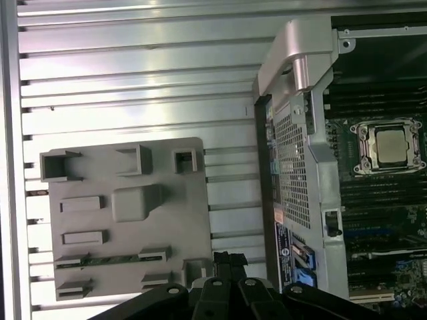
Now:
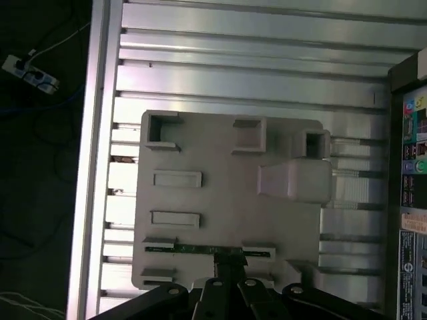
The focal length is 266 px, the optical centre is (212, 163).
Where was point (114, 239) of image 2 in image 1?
[37, 261]
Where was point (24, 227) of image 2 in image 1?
hidden
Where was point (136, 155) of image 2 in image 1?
[47, 188]
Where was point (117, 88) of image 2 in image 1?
[24, 133]
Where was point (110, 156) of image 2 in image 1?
[26, 191]
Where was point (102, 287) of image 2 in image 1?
[32, 303]
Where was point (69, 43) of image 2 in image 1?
hidden
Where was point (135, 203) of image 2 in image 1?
[51, 228]
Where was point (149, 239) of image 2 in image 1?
[64, 257]
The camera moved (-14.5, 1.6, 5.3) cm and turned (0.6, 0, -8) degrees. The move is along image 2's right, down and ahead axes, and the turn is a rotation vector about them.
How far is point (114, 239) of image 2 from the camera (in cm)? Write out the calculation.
Match in image 1: (37, 261)
Lens distortion: small
Without the rotation = (37, 261) rotated by (-0.6, 0, 8) degrees = (24, 239)
Disparity in x = 24 − 114 = -90 px
Pixels from centre = 24 − 212 = -188 px
Depth = (focal length × move right − pixels from centre × move ahead) / disparity = (266 × (-14.5) − (-188) × 5.3) / (-90) = (-3857 − (-996.4)) / (-90) = -2860.6 / (-90) = 31.8 cm
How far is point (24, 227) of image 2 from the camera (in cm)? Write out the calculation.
Match in image 1: hidden, so can't triangulate
Depth by eye ≈ 111.6 cm
